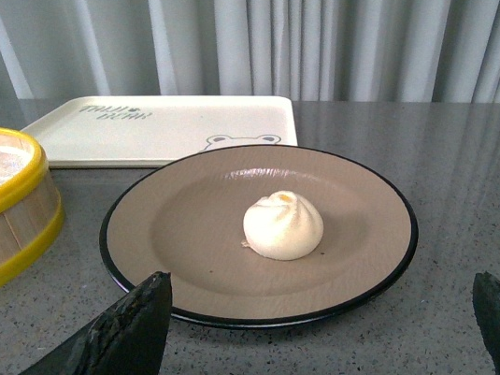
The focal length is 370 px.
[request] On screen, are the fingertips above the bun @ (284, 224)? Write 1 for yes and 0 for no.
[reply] 0
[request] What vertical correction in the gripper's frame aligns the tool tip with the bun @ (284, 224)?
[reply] down by 70 mm
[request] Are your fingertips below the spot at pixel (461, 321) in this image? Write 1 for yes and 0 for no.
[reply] 0
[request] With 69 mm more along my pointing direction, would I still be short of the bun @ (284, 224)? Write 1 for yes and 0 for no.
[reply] 1
